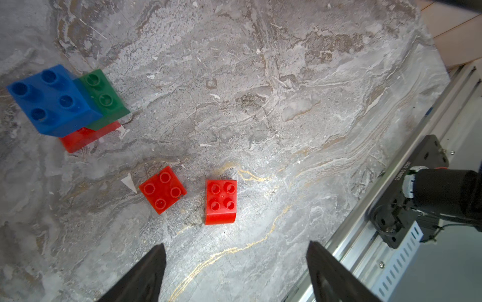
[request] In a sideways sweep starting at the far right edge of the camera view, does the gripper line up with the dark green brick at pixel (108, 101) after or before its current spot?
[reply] after
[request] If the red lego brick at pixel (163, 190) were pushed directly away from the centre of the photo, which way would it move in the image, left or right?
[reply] left
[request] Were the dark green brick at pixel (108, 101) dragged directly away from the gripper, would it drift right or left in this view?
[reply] left
